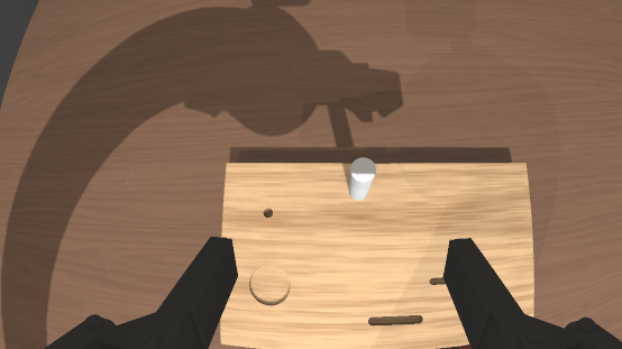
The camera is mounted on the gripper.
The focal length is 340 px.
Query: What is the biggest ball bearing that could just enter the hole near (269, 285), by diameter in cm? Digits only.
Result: 3
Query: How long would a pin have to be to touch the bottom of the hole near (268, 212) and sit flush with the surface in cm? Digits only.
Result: 1
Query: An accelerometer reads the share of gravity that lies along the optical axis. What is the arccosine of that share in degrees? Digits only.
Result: 14
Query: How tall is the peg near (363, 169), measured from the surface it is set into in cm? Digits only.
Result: 6
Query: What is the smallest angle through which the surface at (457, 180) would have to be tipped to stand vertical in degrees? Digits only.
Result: 90
